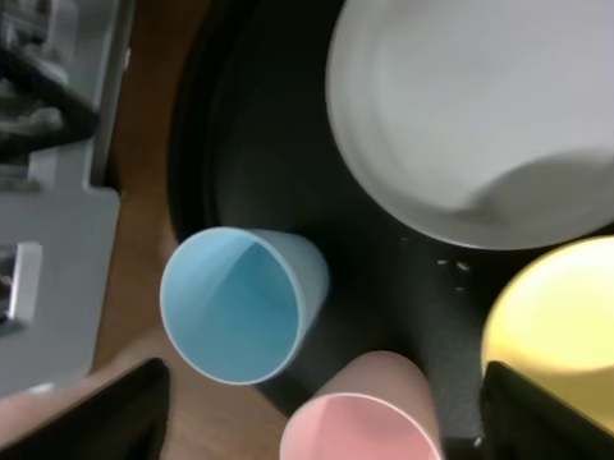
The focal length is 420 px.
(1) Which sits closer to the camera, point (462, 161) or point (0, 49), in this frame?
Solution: Point (0, 49) is closest.
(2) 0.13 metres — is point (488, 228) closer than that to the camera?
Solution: No
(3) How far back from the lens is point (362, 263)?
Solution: I'd say 0.263 metres.
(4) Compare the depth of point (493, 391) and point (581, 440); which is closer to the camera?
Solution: That's point (581, 440).
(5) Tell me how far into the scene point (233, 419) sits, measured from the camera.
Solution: The depth is 0.308 metres.
